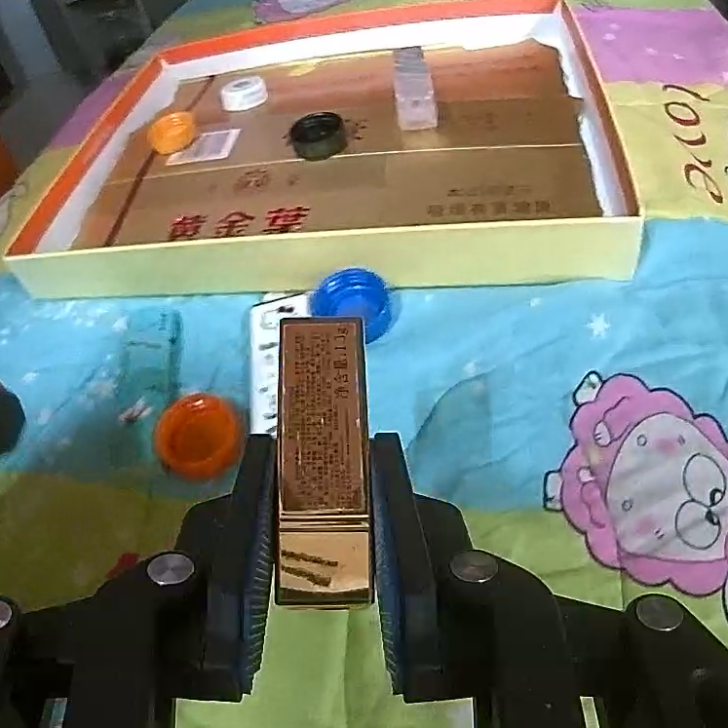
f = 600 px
Hauling the loose orange cap at (197,433) over to the blue cap at (354,296), which side of the loose orange cap at (197,433) is the trailing side, left or right? -> Left
Suppose the robot picks up the loose orange cap at (197,433), then the blue cap at (354,296). Which way does its hand move between the picks, right or left? -> Right
